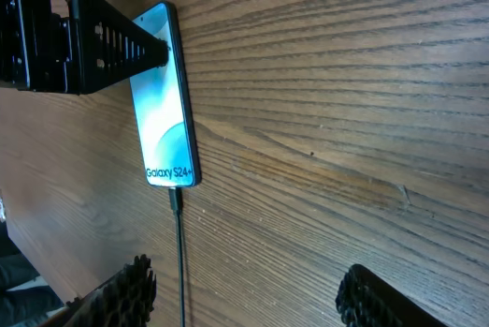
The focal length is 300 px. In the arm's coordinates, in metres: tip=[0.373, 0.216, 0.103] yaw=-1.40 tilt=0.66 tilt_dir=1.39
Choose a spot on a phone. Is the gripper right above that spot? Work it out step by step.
Phone: at (158, 85)
Spot straight below the gripper: (365, 193)
Offset right in the image ≈ -0.186 m
Offset up in the image ≈ 0.069 m
Image right, in the arm's axes = (cos(yaw), sin(yaw)) = (cos(-1.40), sin(-1.40)) = (0.170, -0.985)
Image up, in the arm's axes = (-sin(yaw), cos(yaw)) = (0.985, 0.170)
Move = offset right × image right + offset up × image up = -0.186 × (0.170, -0.985) + 0.069 × (0.985, 0.170) = (0.036, 0.195) m
Target = tip + move = (0.373, 0.216) + (0.036, 0.195) = (0.409, 0.411) m
Distance to move = √(0.036² + 0.195²) = 0.198 m
Lined up (within 0.02 m)? 0.198 ≥ 0.02, so no
